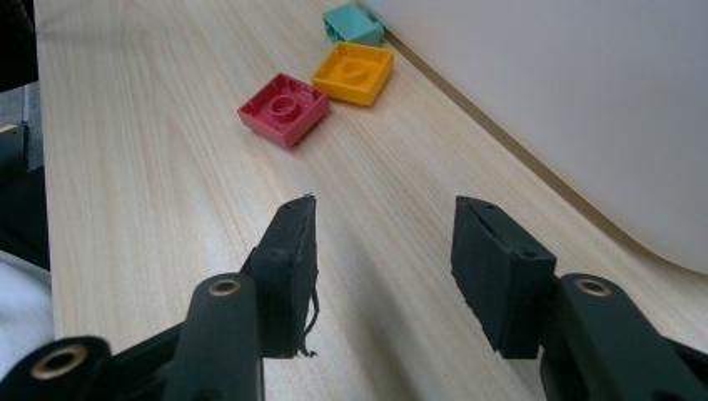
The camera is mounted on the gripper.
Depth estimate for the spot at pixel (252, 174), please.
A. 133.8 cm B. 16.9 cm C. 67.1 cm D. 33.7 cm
B
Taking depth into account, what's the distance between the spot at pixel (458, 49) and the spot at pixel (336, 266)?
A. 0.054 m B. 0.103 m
B
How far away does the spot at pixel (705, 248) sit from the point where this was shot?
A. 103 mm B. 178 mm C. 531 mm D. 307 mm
A
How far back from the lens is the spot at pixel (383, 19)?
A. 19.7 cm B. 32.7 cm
A
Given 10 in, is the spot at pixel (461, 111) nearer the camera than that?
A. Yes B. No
A
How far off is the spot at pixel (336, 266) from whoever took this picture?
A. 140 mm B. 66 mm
A
